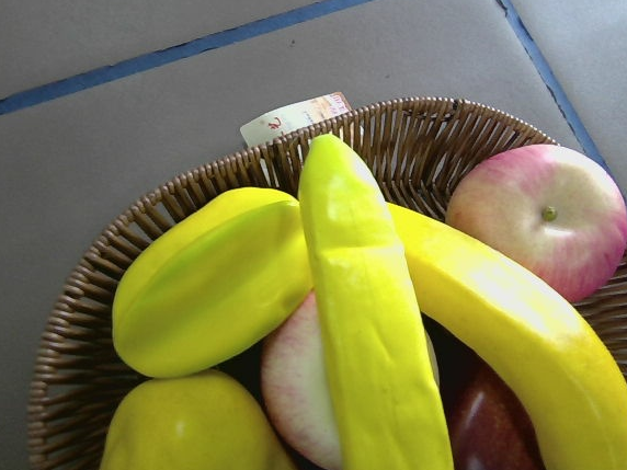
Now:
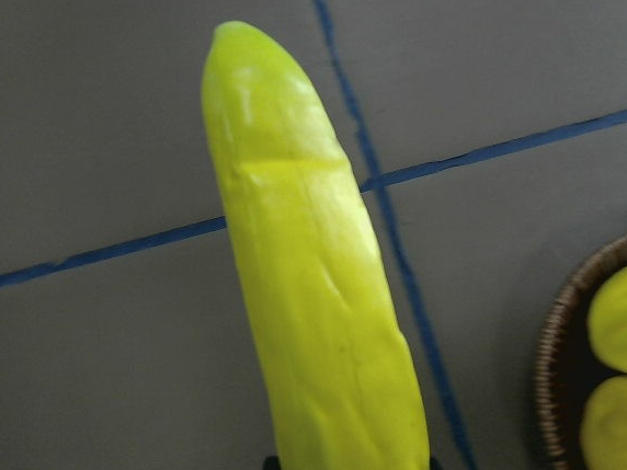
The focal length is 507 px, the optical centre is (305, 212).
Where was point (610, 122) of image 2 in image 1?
[194, 47]
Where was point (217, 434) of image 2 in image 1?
out of view
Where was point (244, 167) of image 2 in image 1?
moved
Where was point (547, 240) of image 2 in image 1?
[113, 205]
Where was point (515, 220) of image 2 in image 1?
[69, 183]
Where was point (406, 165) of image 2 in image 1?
out of view
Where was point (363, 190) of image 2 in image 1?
out of view
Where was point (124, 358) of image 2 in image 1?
out of view
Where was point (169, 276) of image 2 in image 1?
out of view
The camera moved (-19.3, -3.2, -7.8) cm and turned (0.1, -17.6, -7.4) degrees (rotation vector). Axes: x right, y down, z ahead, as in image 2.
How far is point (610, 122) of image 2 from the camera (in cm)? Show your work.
Match in image 1: (194, 47)
Lens distortion: small
Without the rotation = (194, 47) rotated by (-0.1, 17.6, 7.4) degrees = (373, 47)
Parallax in x = 373 - 610 = -237 px
Pixels from centre = 373 - 305 = 68 px
Depth = (focal length * move right - pixels from centre * move ahead) / parallax = (507 * (-19.3) - 68 * (-7.8)) / (-237) = (-9785.1 - (-530.4)) / (-237) = -9254.7 / (-237) = 39.0 cm
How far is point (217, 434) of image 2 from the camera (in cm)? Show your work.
Match in image 1: out of view, so can't triangulate
Estimated depth ~ 36.3 cm
